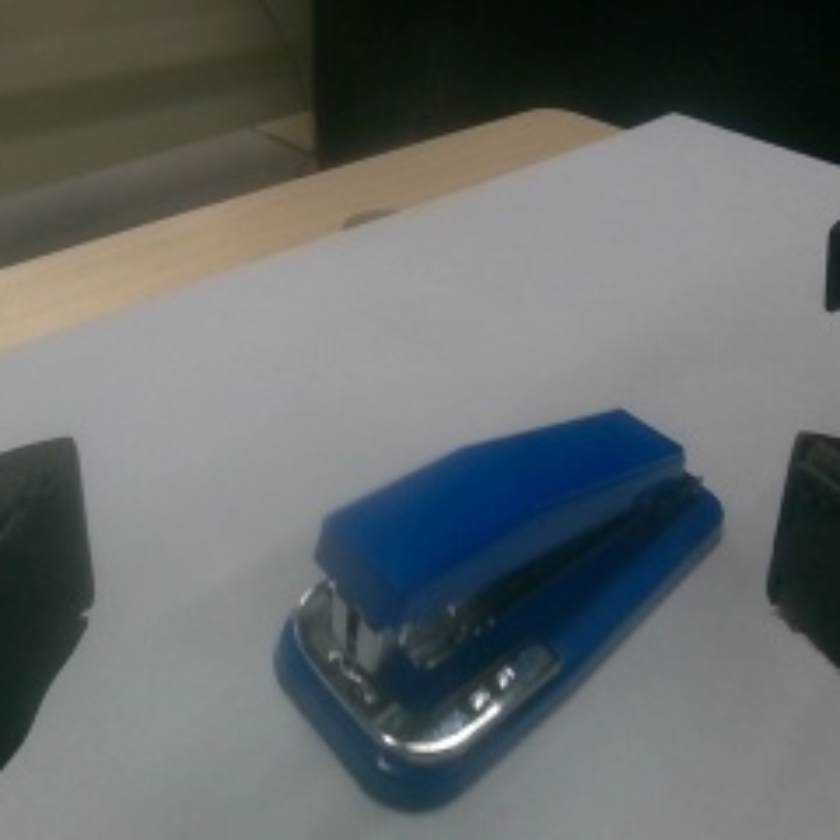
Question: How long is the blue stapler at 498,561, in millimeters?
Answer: That's around 116 mm.

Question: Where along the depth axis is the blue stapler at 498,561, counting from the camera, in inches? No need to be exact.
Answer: The blue stapler at 498,561 sits about 6 in away.

